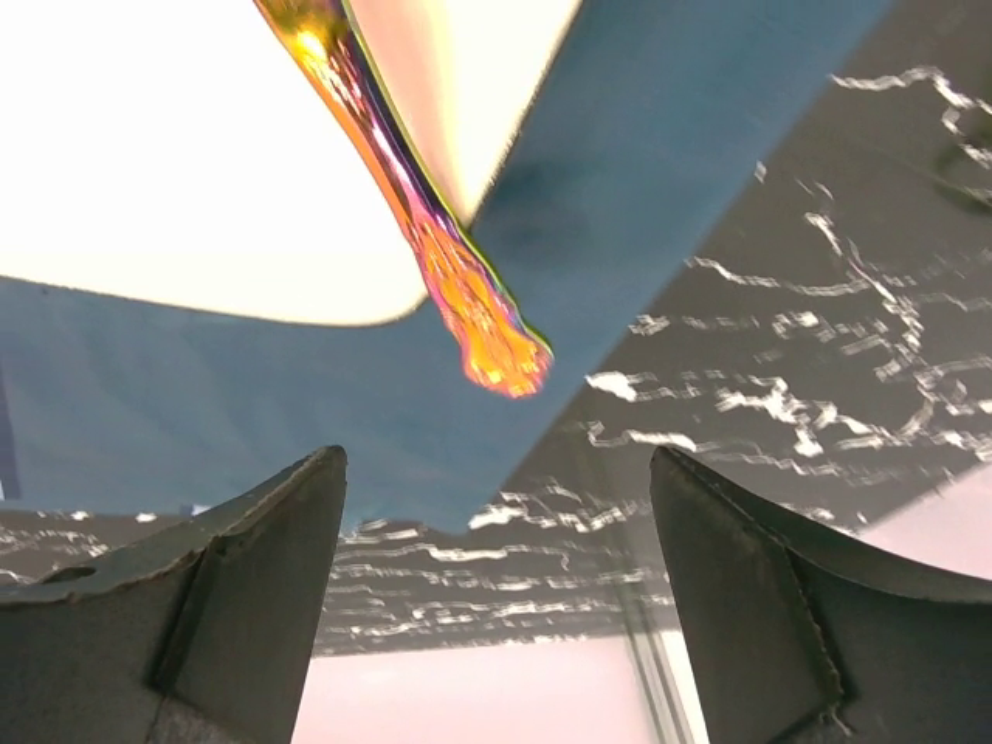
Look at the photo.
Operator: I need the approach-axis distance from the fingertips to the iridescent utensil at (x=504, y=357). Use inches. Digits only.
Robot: 1.2
